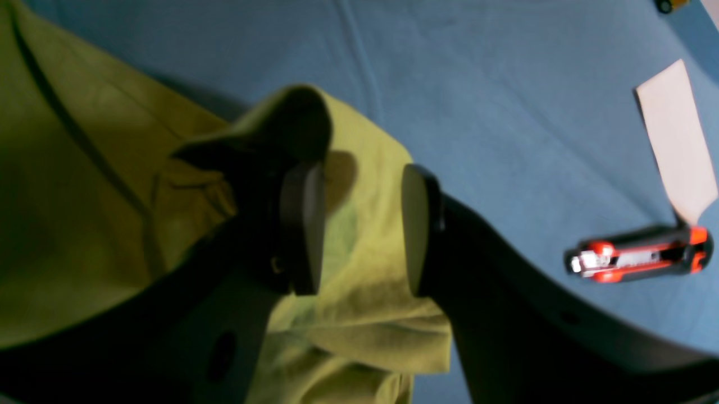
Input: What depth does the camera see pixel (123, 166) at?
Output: 6.1 inches
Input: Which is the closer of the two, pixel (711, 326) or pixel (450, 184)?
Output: pixel (450, 184)
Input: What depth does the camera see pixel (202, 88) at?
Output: 6.4 inches
